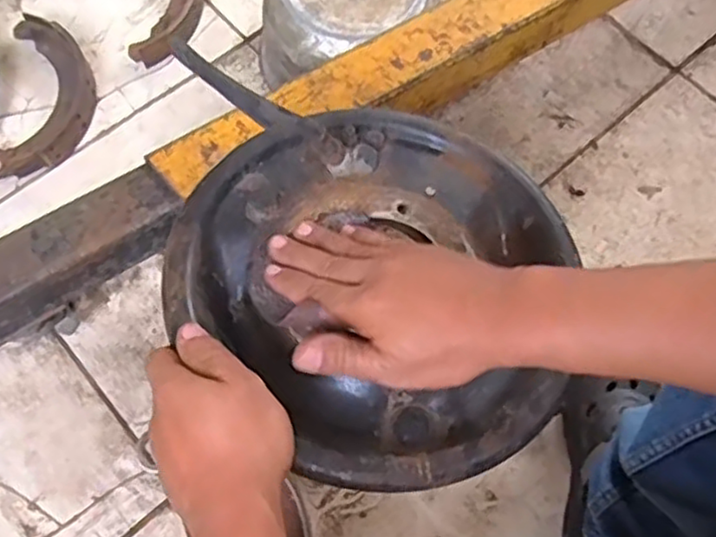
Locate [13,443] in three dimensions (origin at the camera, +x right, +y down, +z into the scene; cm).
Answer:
(-35.0, 17.8, 70.1)

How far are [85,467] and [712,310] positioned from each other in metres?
0.603

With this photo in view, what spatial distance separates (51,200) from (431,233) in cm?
51.9

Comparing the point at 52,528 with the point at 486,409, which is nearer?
the point at 486,409

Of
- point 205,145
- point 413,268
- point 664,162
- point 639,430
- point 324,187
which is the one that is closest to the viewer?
point 413,268

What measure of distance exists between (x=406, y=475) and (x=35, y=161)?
63.3cm

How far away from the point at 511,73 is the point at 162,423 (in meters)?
0.695

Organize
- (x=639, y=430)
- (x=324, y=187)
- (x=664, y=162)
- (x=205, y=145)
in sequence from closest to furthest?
(x=324, y=187), (x=639, y=430), (x=205, y=145), (x=664, y=162)

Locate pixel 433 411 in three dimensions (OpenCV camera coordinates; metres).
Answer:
(0.047, 0.089, 0.428)

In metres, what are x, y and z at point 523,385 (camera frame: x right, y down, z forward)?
(0.101, 0.072, 0.424)

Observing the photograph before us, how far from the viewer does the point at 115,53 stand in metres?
0.880

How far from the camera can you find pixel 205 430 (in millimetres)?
354

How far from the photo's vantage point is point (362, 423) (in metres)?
0.414

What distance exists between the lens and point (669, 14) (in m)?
0.948

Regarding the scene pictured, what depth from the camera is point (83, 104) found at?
0.819 metres

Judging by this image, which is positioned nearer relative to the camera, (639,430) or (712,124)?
(639,430)

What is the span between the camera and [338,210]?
479 mm

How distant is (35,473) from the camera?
69.0 cm

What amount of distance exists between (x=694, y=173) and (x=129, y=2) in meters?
0.757

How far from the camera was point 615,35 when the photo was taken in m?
0.926

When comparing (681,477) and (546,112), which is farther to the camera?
(546,112)

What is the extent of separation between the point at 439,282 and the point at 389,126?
6.79 inches

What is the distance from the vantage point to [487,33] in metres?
0.707
